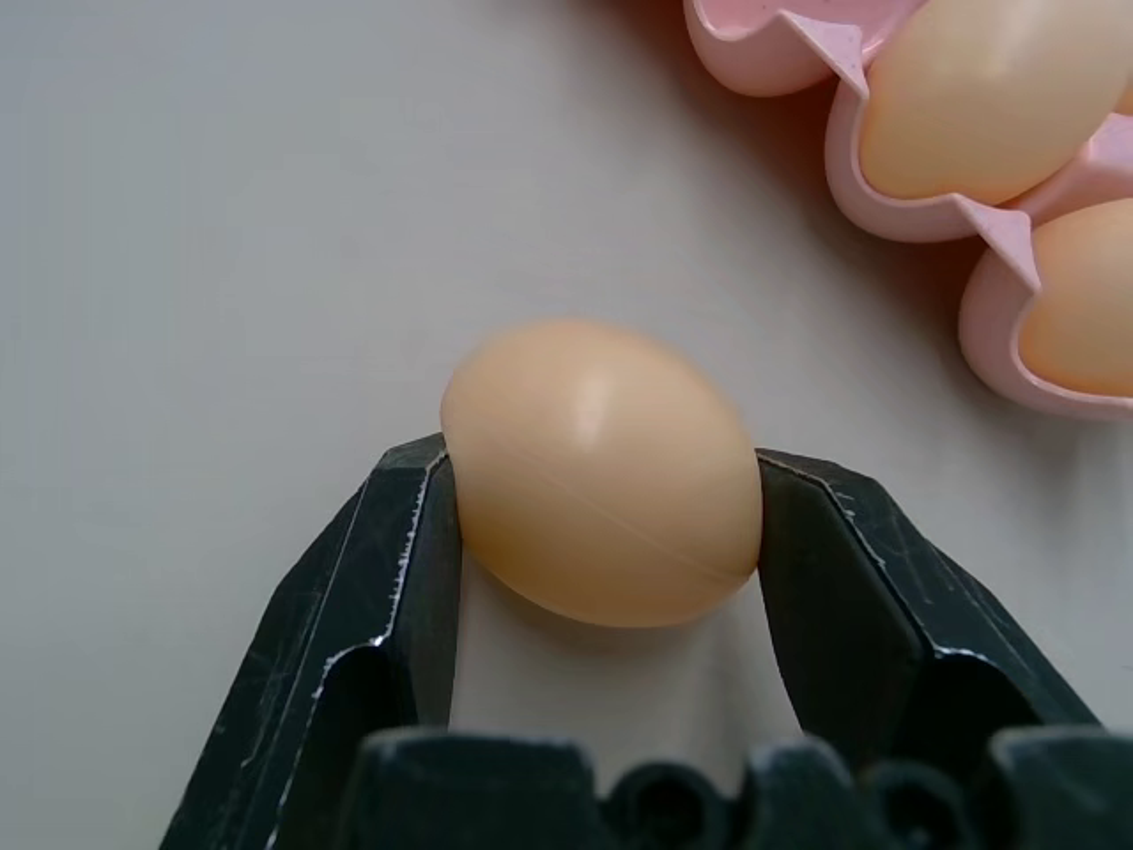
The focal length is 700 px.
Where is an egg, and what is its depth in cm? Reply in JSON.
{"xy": [608, 470], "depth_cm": 8.1}
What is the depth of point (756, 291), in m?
0.137
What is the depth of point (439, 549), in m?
0.079
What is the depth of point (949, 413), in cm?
13.5
